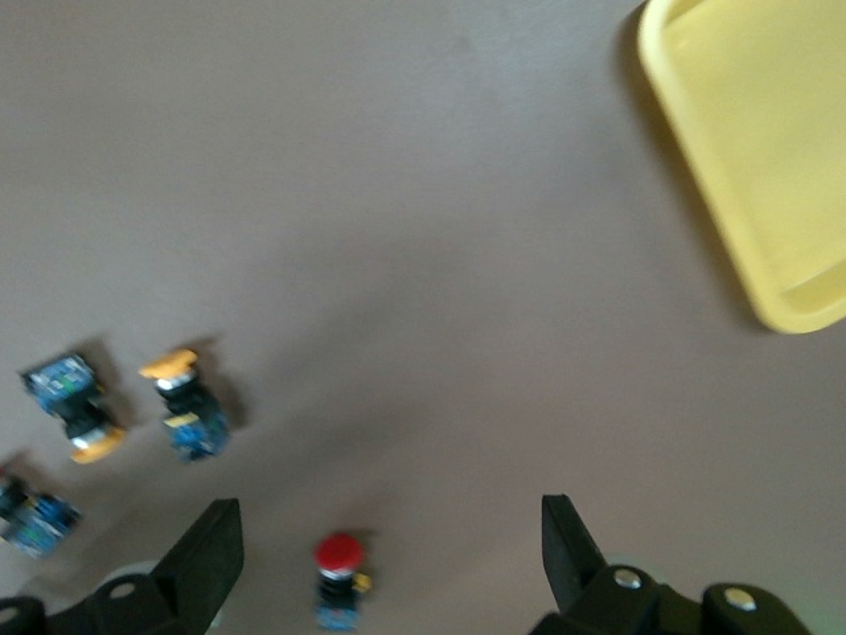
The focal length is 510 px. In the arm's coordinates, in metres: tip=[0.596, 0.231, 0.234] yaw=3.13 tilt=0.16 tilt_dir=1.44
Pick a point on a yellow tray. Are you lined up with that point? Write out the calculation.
Yellow tray: pixel (747, 73)
Spot straight below the gripper: (414, 314)
Offset right in the picture ≈ 0.229 m
Offset up in the picture ≈ 0.168 m
Picture right, in the arm's axes = (cos(yaw), sin(yaw)) = (cos(3.13), sin(3.13)) = (-1.000, 0.012)
Picture up, in the arm's axes = (-sin(yaw), cos(yaw)) = (-0.012, -1.000)
Move = offset right · picture right + offset up · picture up = 0.229 · (-1.000, 0.012) + 0.168 · (-0.012, -1.000) = (-0.231, -0.165) m
New position = tip + move = (0.596, 0.231) + (-0.231, -0.165) = (0.365, 0.066) m
Length of the move = √((-0.231)² + (-0.165)²) = 0.284 m
Lined up (within 0.02 m)? 0.284 ≥ 0.02, so no
